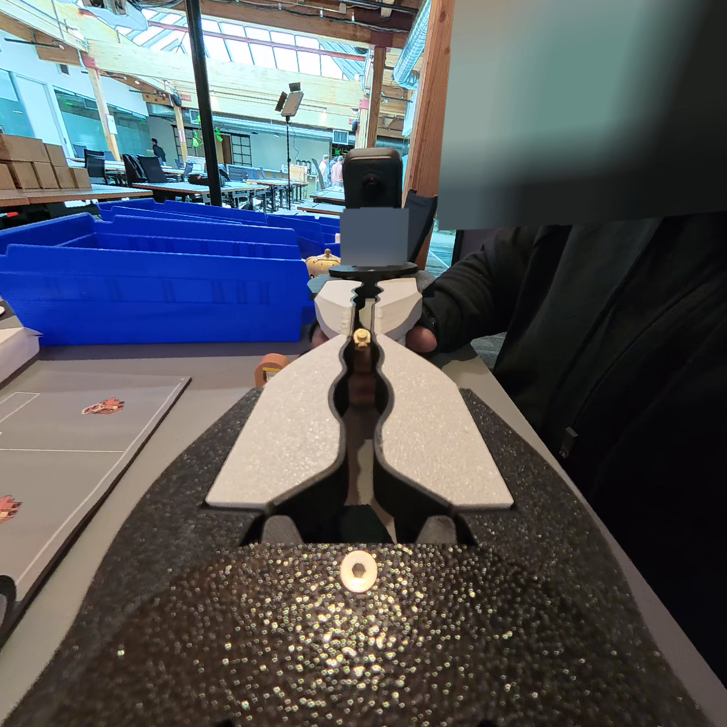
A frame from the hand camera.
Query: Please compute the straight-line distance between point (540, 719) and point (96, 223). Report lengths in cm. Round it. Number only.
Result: 60
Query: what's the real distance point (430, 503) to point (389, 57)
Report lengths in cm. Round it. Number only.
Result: 701
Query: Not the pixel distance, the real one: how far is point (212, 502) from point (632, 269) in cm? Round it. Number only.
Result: 29
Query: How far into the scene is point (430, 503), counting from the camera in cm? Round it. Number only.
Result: 6
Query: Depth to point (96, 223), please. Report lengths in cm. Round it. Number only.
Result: 42
